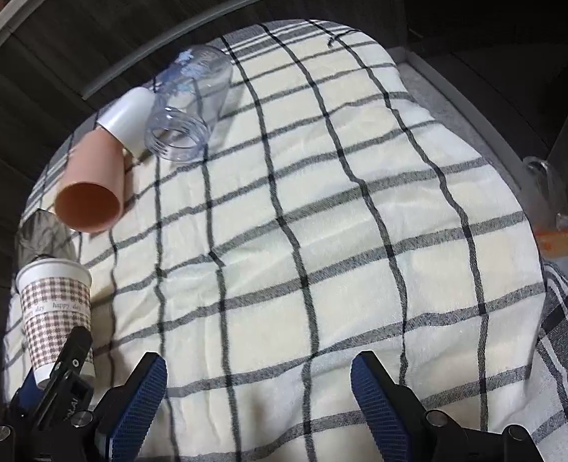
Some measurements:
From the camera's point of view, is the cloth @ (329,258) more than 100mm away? yes
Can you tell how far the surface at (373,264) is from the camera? 192mm
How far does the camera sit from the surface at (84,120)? 785mm
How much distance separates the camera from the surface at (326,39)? 331mm
